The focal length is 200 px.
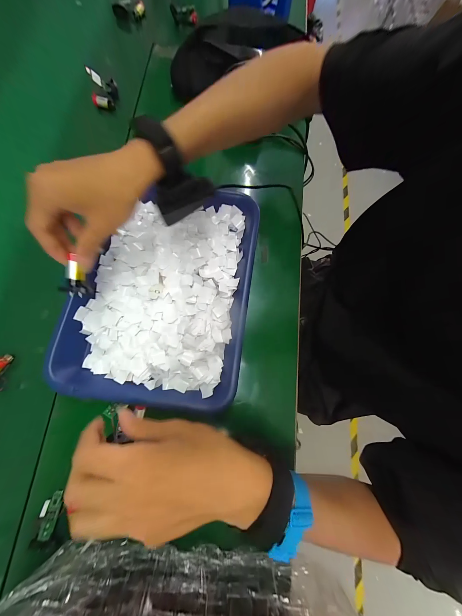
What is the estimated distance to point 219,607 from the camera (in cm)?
18.9

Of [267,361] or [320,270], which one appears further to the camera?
[267,361]

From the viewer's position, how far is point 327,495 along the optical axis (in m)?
0.22

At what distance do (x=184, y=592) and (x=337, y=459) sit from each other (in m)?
0.41

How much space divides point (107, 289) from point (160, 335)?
11.0 centimetres

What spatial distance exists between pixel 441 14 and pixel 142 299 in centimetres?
259.3

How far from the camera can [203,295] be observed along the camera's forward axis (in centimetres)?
30.9

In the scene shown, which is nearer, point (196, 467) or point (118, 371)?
point (196, 467)

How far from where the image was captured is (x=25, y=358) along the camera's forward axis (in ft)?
0.97

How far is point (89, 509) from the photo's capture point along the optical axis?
0.14 metres

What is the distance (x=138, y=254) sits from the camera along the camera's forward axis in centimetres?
32.3

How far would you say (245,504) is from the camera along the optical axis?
0.15 m

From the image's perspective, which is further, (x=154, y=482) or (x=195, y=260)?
(x=195, y=260)

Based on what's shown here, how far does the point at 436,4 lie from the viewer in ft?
4.57

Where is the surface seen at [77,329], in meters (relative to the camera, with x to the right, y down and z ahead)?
(-0.217, 0.031, 0.286)

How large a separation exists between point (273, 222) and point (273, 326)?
277 mm

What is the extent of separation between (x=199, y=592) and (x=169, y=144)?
436 mm

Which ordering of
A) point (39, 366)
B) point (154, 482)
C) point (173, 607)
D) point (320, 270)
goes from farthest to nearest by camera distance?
1. point (320, 270)
2. point (39, 366)
3. point (173, 607)
4. point (154, 482)

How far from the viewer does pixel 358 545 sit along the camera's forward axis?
0.20 m

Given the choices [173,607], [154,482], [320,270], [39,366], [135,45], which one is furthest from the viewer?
[135,45]

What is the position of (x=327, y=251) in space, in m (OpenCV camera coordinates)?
(0.273, -0.160, 0.571)

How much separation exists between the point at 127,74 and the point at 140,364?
0.85m

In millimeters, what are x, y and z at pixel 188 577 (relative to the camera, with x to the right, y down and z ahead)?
(-44, 282, 211)
